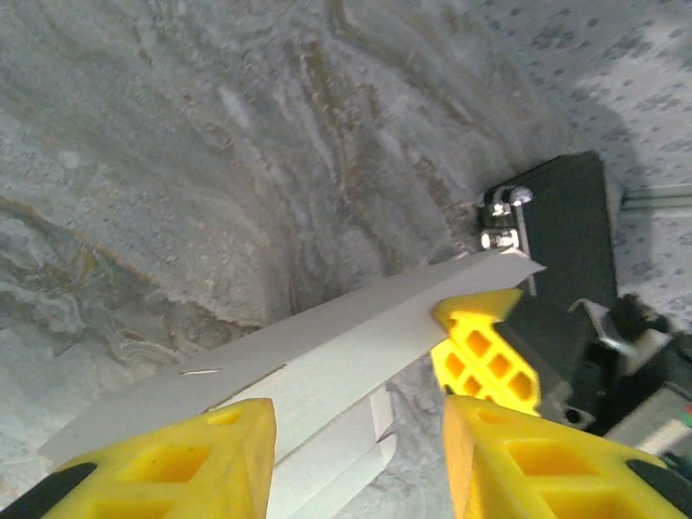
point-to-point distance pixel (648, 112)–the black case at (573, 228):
25 centimetres
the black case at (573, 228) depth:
50 centimetres
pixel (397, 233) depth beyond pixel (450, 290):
19 centimetres
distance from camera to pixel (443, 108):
45 centimetres
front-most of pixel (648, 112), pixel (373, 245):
Pixel (373, 245)
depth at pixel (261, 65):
32 centimetres
